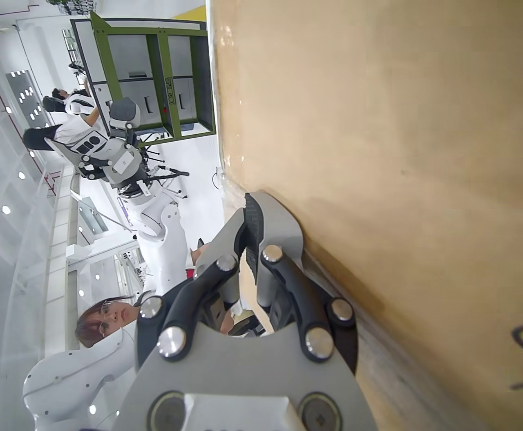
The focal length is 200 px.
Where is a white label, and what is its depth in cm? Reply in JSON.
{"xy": [128, 157], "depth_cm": 32.3}
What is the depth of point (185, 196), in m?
3.594
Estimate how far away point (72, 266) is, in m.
4.532
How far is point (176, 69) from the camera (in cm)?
131.4
